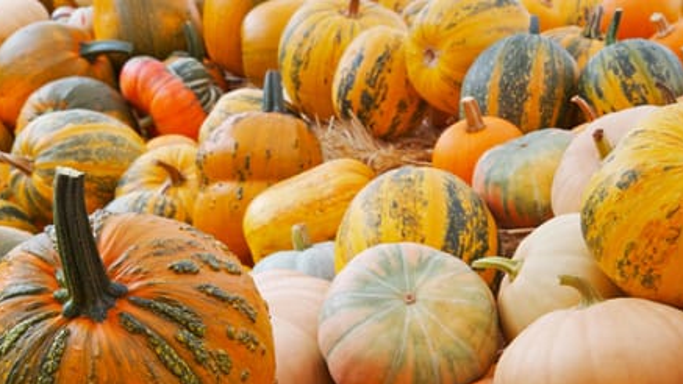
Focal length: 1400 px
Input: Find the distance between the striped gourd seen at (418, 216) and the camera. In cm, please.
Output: Approx. 184 centimeters.
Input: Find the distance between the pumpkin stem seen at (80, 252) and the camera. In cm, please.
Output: Approx. 125 centimeters.
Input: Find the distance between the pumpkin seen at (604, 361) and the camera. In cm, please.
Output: Approx. 144 centimeters.
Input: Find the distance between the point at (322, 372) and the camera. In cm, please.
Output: Approx. 167 centimeters.
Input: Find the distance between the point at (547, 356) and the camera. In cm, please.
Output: Approx. 147 centimeters.
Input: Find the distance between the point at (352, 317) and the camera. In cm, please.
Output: Approx. 162 centimeters.
